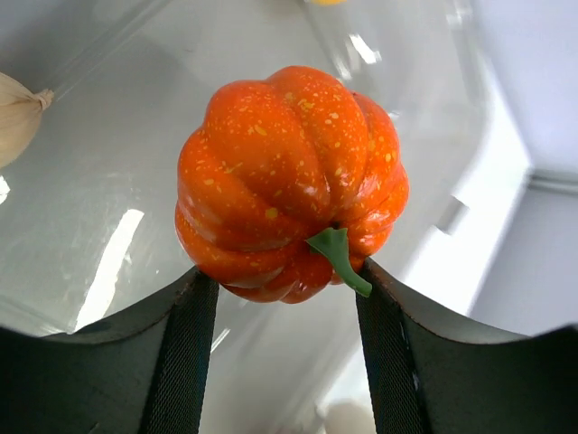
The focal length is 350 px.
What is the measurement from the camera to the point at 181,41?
0.728 feet

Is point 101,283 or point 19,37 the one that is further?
point 101,283

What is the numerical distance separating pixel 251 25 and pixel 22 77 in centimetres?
14.5

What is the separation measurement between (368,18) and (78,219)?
0.290 meters

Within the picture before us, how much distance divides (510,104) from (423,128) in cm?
24.0

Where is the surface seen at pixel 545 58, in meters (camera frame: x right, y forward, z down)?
(0.326, 0.435, -0.203)

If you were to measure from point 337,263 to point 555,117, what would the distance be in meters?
0.588

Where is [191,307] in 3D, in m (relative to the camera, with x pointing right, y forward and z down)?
(-0.029, 0.106, 0.027)

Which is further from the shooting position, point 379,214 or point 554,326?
point 554,326

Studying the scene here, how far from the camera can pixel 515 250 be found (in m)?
0.684

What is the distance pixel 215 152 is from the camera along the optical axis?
0.327ft

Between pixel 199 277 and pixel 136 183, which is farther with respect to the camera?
pixel 136 183

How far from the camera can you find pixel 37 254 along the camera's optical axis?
0.660ft

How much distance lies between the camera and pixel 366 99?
0.396 ft

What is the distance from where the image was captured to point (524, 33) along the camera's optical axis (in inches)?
16.41

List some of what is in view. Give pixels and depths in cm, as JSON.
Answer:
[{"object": "orange pumpkin", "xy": [289, 181], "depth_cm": 9.6}]

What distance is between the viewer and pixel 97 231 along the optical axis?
217 millimetres

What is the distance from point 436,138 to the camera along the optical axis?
424 millimetres
